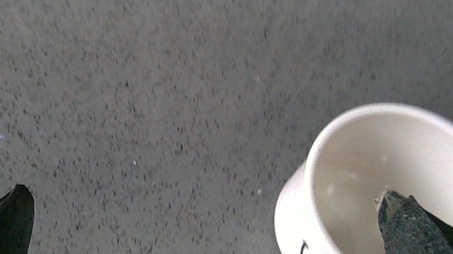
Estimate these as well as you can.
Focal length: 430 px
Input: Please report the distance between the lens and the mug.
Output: Approx. 0.214 meters.
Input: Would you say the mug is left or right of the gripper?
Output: Right.
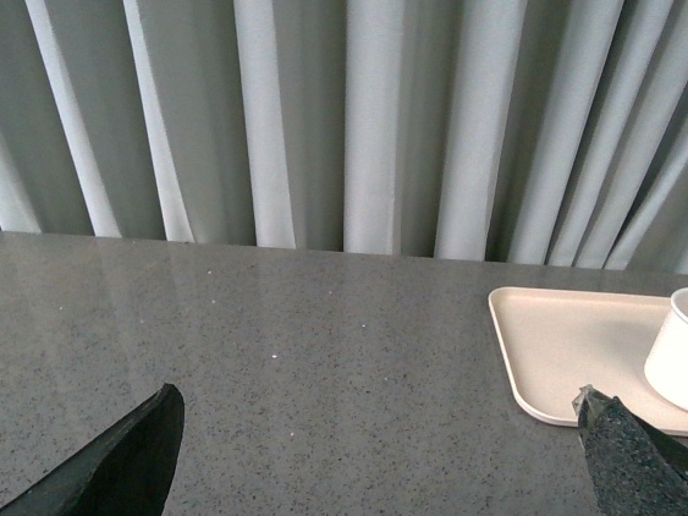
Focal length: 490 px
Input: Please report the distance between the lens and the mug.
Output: Approx. 0.394 meters.
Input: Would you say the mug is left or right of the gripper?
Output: Right.
